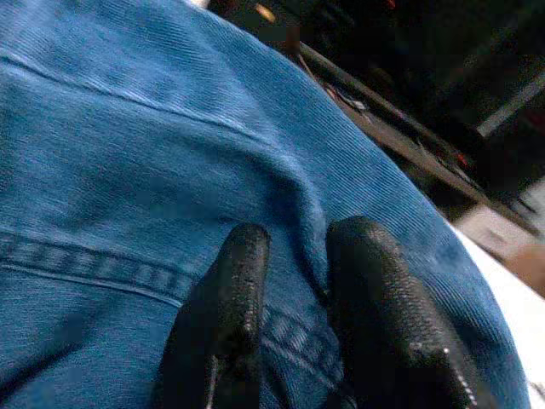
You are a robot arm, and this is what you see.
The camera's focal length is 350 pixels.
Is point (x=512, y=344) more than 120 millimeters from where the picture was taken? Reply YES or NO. NO
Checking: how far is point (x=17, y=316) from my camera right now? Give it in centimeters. Roughly 8.6 centimeters from the viewpoint.
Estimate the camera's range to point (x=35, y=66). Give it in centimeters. About 8.9 centimeters from the camera.
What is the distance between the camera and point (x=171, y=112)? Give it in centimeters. Depth: 9.9 centimeters.
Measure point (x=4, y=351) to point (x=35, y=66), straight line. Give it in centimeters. Around 7.1 centimeters, point to point.
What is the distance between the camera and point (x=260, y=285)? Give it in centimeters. Maybe 7.2 centimeters.
